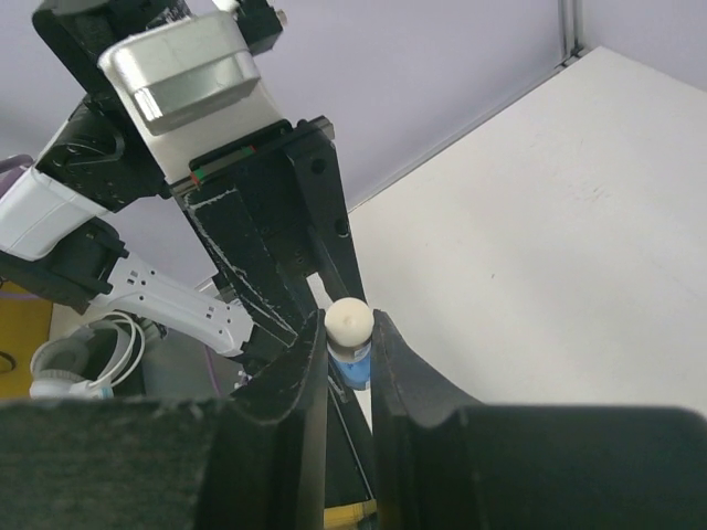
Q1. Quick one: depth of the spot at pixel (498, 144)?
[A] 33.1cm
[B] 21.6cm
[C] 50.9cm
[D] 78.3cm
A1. [D] 78.3cm

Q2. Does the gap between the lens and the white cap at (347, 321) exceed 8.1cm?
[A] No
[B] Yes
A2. [B] Yes

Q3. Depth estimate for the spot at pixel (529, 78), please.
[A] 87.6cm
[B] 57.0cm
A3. [A] 87.6cm

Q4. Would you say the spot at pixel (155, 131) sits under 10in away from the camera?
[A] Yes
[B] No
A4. [A] Yes

